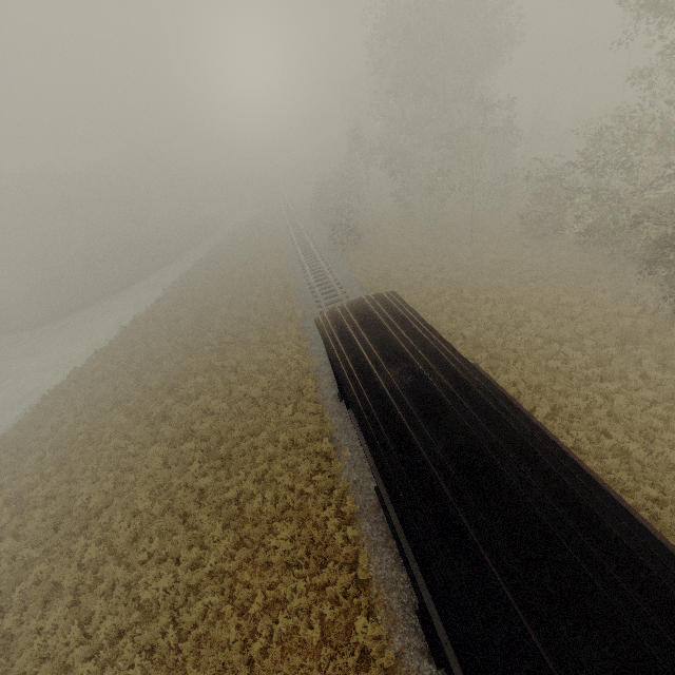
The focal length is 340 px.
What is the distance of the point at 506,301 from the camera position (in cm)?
2044

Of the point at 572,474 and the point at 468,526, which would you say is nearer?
the point at 468,526

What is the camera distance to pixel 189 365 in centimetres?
2364

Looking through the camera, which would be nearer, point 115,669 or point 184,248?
point 115,669

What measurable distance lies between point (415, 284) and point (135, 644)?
2385 centimetres

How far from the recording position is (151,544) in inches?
506

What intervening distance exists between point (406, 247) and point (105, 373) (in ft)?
90.1

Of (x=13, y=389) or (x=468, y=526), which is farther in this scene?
(x=13, y=389)

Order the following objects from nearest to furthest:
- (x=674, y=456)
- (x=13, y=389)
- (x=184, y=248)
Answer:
(x=674, y=456), (x=13, y=389), (x=184, y=248)

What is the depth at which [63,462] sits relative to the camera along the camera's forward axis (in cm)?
1834

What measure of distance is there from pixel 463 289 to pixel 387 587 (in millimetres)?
18310

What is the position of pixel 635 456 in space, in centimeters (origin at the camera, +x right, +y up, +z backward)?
(988, -394, -1120)

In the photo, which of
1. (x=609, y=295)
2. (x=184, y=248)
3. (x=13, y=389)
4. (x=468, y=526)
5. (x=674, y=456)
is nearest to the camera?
(x=468, y=526)

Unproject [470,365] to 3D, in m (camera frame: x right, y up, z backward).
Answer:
(3.59, -0.75, -9.08)

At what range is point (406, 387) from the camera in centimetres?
868

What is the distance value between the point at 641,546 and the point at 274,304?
85.9 feet

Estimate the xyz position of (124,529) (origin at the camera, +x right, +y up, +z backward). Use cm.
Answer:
(-879, -796, -1395)

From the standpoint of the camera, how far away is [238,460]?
15047mm
